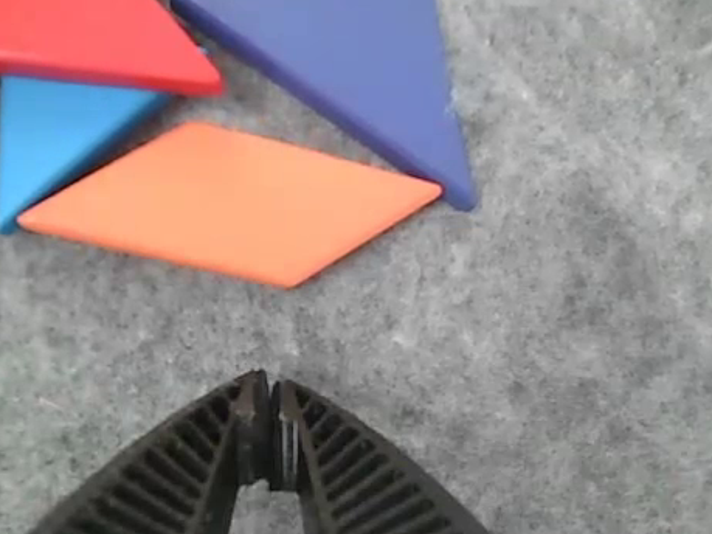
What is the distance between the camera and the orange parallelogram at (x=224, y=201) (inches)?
5.0 in.
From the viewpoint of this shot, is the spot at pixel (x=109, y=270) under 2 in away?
No.
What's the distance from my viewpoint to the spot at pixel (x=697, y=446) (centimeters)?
15.8 cm.
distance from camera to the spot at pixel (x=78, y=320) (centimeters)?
12.8 cm.
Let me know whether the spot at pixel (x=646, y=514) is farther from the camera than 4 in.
Yes.
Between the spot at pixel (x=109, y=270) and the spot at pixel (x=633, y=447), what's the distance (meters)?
0.114 m.
